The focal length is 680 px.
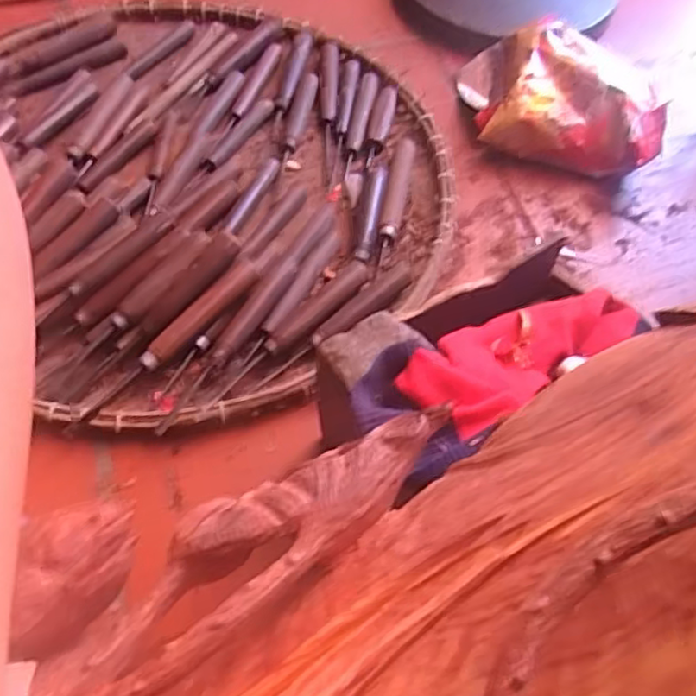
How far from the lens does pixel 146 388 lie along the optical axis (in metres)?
0.539

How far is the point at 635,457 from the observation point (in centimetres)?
20.9

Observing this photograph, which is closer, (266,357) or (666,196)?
(266,357)

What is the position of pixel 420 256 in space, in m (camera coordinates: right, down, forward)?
(0.065, -0.082, 0.604)

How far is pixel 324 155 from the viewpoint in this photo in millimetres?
681

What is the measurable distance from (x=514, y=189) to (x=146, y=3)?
1.545ft

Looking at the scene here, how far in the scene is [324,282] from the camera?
58.3 centimetres

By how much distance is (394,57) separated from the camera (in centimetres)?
77.9

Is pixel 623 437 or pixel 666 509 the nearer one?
pixel 666 509

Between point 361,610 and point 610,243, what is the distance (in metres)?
0.517

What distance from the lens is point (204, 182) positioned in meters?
0.637

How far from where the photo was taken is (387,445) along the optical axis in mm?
253

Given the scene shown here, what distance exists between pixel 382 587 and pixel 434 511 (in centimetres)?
3.2

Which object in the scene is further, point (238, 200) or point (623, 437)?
point (238, 200)

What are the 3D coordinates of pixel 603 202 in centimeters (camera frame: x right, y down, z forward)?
(25.0, -14.2, 65.8)

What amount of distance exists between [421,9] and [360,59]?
13.3 centimetres

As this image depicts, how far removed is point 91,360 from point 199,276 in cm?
10.8

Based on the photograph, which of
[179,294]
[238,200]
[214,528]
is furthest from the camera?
[238,200]

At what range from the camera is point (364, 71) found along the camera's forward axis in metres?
0.724

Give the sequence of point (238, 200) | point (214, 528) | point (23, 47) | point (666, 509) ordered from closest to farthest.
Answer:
point (666, 509) < point (214, 528) < point (238, 200) < point (23, 47)

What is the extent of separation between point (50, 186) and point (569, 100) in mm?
498

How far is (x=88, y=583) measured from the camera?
22.7cm

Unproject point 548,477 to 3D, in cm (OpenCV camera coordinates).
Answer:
(6.4, 4.2, 21.6)
